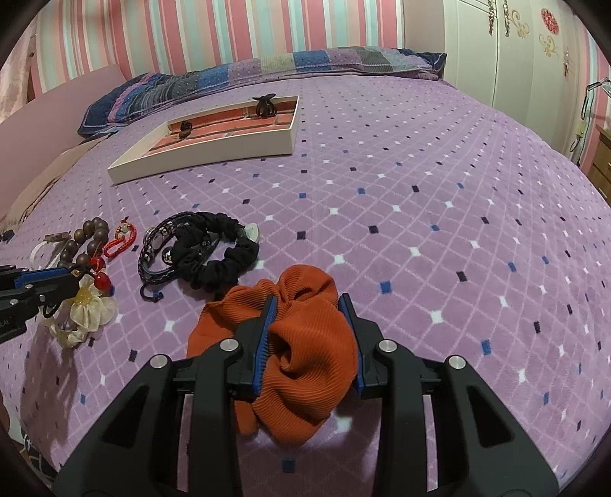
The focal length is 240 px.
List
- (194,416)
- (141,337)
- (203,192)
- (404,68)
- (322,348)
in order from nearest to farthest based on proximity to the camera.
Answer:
1. (194,416)
2. (322,348)
3. (141,337)
4. (203,192)
5. (404,68)

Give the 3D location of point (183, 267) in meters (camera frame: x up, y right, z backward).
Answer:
(-0.015, -0.076, -0.134)

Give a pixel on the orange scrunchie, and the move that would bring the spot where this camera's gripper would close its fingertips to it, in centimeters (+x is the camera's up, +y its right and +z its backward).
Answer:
[306, 356], offset (-0.1, -0.1, 5.7)

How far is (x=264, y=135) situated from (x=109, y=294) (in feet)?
0.805

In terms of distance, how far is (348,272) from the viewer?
14.4cm

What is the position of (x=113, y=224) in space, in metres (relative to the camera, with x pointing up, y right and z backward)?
(0.024, -0.235, -0.219)

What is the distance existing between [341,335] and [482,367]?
0.295 feet

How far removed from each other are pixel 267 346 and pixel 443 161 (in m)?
0.280

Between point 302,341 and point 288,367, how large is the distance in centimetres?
1.2

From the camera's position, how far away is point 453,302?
0.382 ft

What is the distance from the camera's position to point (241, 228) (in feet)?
0.560

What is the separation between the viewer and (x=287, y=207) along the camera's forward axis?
201 mm

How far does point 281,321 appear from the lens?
8.6cm

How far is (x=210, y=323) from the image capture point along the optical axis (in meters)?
0.119

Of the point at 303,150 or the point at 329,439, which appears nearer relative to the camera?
the point at 329,439

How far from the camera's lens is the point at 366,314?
0.122 metres

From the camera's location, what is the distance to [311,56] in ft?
2.893

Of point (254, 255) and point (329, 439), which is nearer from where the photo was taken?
point (329, 439)
